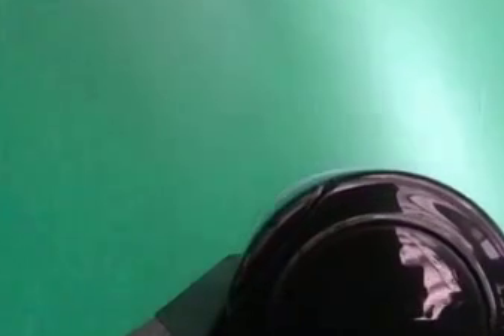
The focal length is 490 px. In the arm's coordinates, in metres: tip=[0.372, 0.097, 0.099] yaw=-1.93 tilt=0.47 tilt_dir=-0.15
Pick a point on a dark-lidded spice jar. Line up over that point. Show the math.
Dark-lidded spice jar: pixel (376, 314)
Spot straight below the gripper: (351, 277)
Error right in the image ≈ 0.005 m
Error up in the image ≈ -0.004 m
Image right, in the arm's axes = (cos(yaw), sin(yaw)) = (cos(-1.93), sin(-1.93)) = (-0.352, -0.936)
Image up, in the arm's axes = (-sin(yaw), cos(yaw)) = (0.936, -0.352)
Move = error right * image right + error up * image up = 0.005 * (-0.352, -0.936) + (-0.004) * (0.936, -0.352) = (-0.006, -0.003) m
Goal = tip + move = (0.372, 0.097) + (-0.006, -0.003) = (0.366, 0.094) m
Length of the move = sqrt((-0.006)^2 + (-0.003)^2) = 0.007 m
Lined up before moving (within 0.02 m)? 0.007 < 0.02, so yes
